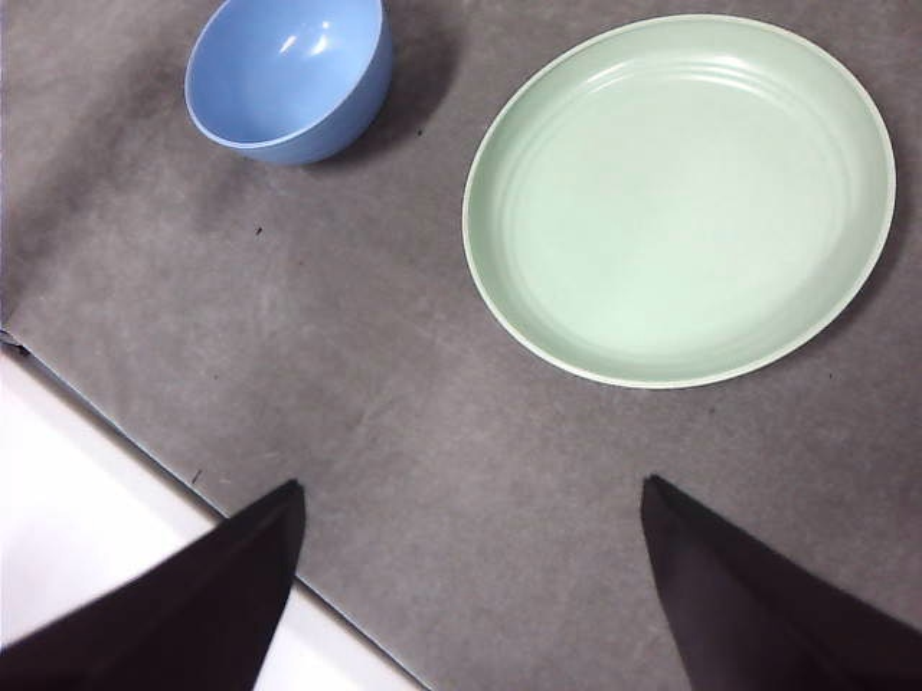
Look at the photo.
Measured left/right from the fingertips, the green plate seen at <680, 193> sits 108 millimetres right.
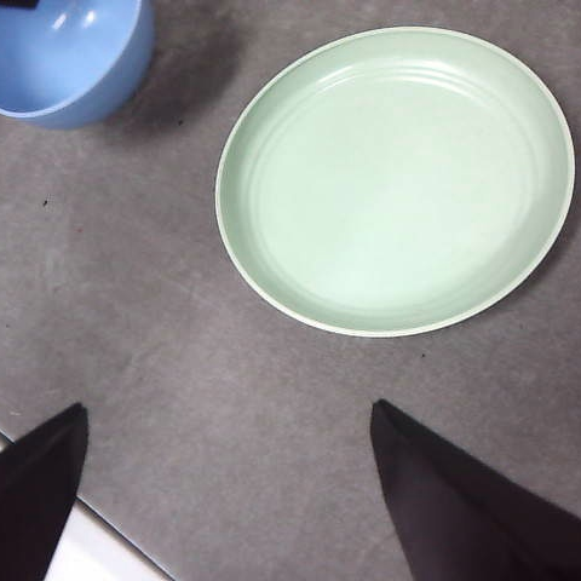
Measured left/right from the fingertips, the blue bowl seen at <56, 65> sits 138 millimetres left.
